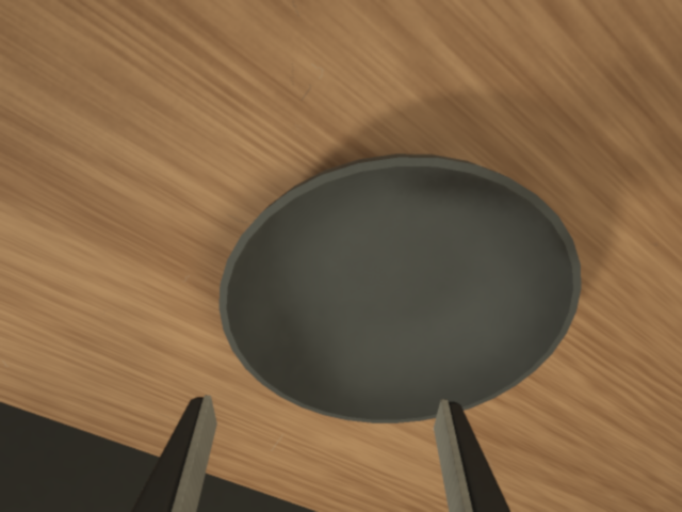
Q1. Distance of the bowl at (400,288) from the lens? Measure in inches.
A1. 8.6 inches.

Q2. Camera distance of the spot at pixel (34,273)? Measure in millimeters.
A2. 218 millimeters.

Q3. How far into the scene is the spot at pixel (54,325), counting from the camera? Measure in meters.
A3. 0.239 meters.

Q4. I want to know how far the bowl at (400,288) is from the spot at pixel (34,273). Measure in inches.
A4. 6.9 inches.

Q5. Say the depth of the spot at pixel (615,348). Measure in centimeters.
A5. 25.2 centimeters.

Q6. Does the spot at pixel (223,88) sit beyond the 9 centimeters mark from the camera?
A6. Yes.

